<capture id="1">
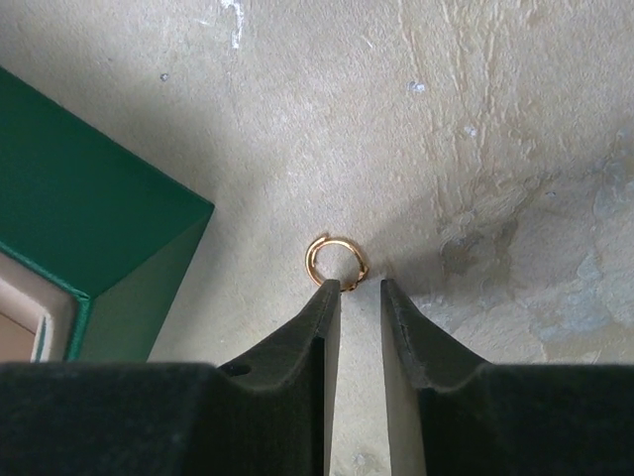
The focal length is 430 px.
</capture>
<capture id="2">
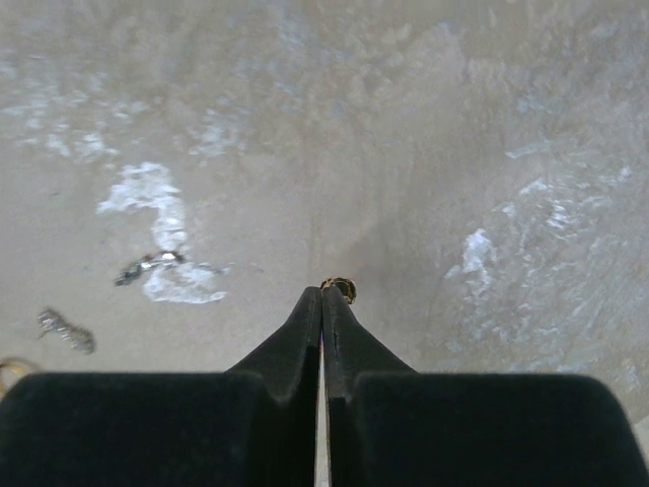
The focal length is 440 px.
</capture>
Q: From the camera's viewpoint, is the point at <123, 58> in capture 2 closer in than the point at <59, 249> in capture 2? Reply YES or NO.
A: YES
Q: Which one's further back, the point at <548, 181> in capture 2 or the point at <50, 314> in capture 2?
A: The point at <50, 314> in capture 2
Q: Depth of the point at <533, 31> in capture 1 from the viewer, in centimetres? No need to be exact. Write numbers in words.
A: Ten centimetres
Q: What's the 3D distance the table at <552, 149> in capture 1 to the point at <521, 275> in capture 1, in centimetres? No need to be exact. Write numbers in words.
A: Four centimetres
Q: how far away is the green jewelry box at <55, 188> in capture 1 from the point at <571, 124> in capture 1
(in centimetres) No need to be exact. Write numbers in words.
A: Fourteen centimetres
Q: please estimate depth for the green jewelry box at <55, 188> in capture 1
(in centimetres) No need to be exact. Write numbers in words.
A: Thirteen centimetres
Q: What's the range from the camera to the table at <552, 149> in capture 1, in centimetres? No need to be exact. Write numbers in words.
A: Eleven centimetres
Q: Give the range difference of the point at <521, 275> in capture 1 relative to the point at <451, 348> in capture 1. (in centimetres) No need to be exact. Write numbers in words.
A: Five centimetres
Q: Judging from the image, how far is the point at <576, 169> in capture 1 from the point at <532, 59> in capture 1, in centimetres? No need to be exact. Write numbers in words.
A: Three centimetres
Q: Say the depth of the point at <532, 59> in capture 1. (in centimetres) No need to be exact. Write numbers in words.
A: Ten centimetres
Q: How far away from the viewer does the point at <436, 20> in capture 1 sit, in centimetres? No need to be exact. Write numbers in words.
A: Eleven centimetres
